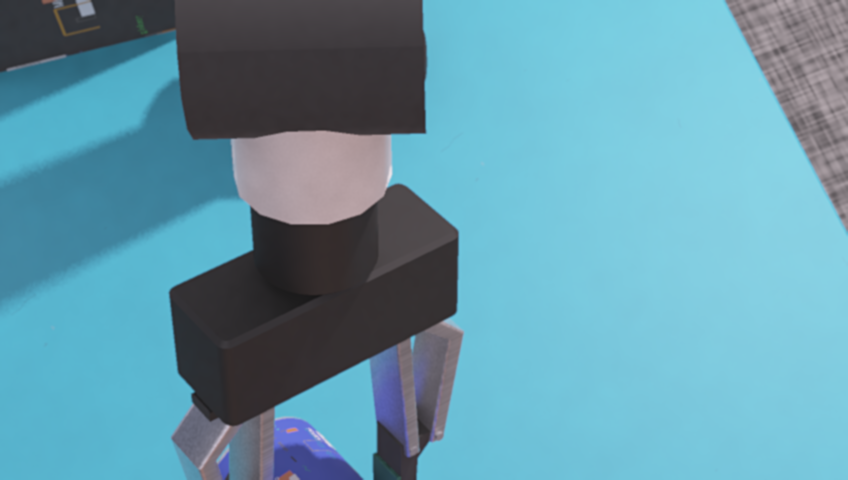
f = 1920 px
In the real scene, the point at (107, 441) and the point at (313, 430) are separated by 0.4 metres, point to point.
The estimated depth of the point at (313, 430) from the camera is 0.9 metres.
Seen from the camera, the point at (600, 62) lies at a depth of 1.4 metres.
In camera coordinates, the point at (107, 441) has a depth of 1.3 metres.
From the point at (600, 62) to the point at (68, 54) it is 0.4 metres.
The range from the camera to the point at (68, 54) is 1.4 metres.
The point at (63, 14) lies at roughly 1.3 metres from the camera.
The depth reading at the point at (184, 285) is 0.8 metres.
